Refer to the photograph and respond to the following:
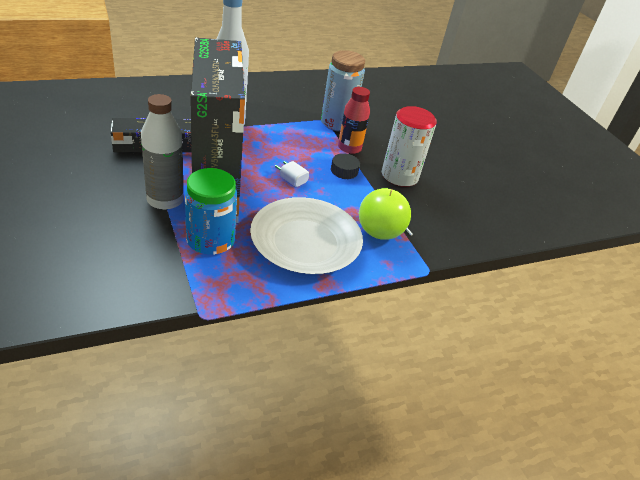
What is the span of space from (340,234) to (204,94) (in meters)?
0.283

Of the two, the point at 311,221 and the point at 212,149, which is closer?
the point at 212,149

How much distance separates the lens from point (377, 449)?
1531mm

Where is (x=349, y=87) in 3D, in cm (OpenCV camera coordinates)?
(5.2, -27.0, 100.4)

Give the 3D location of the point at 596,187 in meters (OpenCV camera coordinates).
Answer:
(0.514, -0.098, 1.055)

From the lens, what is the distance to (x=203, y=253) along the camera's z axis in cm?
77.7

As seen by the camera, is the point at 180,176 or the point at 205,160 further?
the point at 180,176

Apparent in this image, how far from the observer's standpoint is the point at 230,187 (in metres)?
0.732

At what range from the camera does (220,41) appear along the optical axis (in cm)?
81.3

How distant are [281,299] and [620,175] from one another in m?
0.753

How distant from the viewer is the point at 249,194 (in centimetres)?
89.6

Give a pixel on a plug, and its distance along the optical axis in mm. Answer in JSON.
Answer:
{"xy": [293, 173], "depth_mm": 914}

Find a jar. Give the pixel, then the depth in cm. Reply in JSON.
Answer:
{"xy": [210, 211], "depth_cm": 72.7}

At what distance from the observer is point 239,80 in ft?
2.415

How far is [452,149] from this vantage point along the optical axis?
1084mm

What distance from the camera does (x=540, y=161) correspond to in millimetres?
1096

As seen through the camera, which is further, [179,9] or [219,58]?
[179,9]

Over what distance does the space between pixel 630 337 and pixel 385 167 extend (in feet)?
4.815

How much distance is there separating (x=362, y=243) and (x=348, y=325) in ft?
3.456
